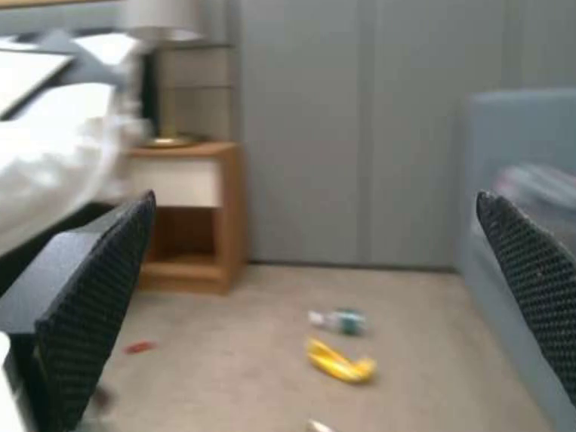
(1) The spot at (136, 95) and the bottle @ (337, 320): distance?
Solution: 1.05 m.
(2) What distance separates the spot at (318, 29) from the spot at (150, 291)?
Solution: 1.06 m.
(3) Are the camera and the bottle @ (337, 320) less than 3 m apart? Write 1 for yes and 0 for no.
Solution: 1
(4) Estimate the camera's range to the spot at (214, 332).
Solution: 1.26 m.
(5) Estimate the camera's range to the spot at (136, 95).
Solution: 1.50 m.
